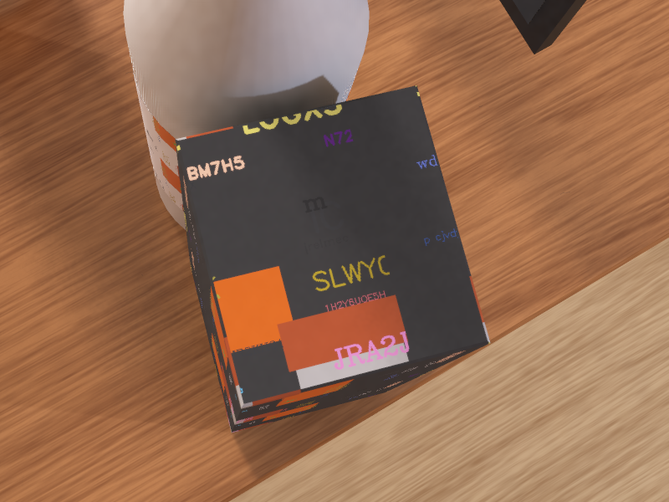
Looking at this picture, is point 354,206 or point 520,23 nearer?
point 354,206

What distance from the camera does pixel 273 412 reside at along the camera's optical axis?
0.401 m

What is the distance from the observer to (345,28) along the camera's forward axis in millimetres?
340

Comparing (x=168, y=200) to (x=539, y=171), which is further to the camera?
(x=539, y=171)

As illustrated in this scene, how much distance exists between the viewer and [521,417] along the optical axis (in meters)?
1.396

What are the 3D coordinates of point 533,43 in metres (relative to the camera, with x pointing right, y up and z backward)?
(0.074, 0.078, -0.431)

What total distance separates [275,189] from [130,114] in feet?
0.762

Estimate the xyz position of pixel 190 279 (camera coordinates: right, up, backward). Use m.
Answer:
(-0.066, -0.013, -0.526)

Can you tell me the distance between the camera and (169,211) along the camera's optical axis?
1.727 feet

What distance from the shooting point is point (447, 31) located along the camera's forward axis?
56.1 cm

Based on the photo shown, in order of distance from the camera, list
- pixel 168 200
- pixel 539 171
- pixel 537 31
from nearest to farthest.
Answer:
pixel 537 31 < pixel 168 200 < pixel 539 171

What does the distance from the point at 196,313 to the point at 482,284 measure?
0.439 ft

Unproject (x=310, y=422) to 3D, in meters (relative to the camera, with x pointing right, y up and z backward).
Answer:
(-0.011, -0.078, -0.519)

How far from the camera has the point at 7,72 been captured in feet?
1.756

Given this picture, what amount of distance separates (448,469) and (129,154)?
36.41 inches

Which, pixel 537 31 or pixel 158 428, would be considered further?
pixel 158 428

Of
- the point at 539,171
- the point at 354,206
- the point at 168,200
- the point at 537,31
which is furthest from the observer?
the point at 539,171

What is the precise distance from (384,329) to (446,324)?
0.018 meters

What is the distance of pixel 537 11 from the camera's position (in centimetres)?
41.3

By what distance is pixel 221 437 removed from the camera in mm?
514

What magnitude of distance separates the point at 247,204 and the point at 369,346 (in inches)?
2.06

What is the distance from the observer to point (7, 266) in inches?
20.41

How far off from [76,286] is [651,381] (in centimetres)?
104.5
